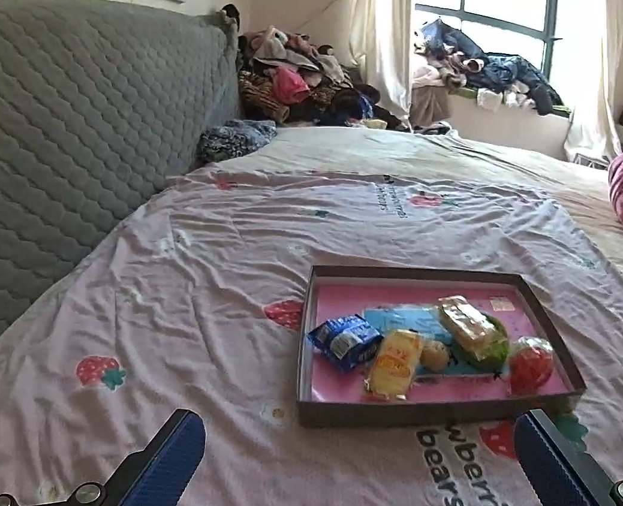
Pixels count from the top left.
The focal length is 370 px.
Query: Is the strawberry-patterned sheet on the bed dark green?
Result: No, the strawberry-patterned sheet is pale pink.
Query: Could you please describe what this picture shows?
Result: The picture shows a shallow box holding several small items on a bed, with piles of clothing near a window in the background and two gripper fingers at the lower edge.
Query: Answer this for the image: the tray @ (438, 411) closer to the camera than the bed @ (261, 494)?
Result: No.
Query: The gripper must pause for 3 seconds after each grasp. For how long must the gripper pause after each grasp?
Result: 3 seconds.
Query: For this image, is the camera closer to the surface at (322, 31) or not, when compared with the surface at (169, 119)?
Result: No.
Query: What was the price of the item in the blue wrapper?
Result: The price of that item cannot be determined from the photo.
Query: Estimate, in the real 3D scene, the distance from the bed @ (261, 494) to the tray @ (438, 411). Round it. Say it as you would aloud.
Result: Eighteen centimetres.
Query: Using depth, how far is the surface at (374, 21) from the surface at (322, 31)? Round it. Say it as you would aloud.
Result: Thirty-six centimetres.
